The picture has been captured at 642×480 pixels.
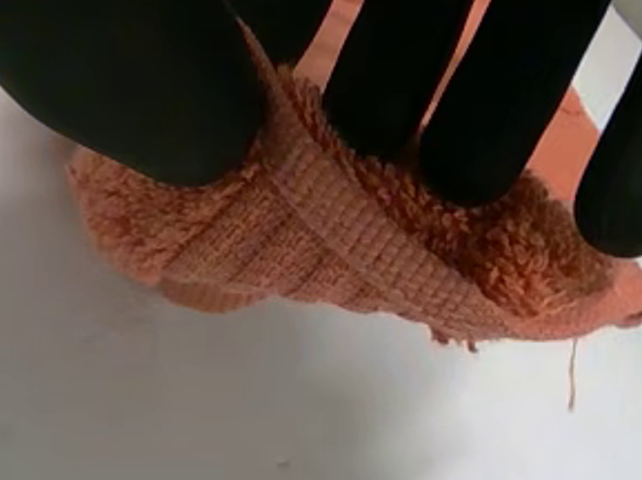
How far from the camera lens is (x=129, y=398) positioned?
169 millimetres

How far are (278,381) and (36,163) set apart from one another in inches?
2.78

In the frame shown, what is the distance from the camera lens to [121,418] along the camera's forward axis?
16.5 cm

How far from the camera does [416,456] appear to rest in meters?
0.205

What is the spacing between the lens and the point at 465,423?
22.4 cm

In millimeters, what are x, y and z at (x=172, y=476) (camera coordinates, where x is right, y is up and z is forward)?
(-27, -44, 164)

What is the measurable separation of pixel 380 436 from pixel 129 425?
63 mm

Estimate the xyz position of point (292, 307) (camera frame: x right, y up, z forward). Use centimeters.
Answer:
(-0.7, -1.6, 21.0)

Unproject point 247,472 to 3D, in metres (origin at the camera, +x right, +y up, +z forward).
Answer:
(-0.014, -0.046, 0.175)

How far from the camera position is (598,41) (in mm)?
556

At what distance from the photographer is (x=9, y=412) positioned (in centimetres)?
15.3

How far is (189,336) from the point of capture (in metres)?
0.187

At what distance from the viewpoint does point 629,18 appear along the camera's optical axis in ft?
2.107

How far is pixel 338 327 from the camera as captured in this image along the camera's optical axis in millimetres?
216
